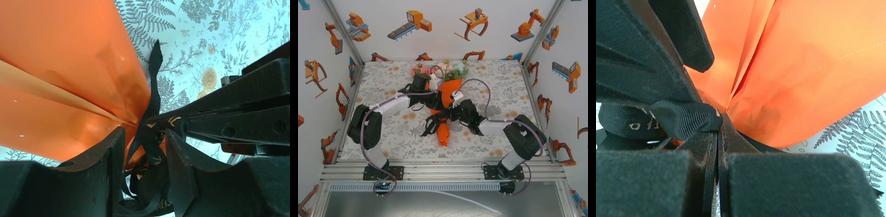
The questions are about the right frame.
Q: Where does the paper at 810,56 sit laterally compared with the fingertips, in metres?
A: Right by 0.065 m.
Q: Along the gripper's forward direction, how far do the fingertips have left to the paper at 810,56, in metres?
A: 0.037 m.
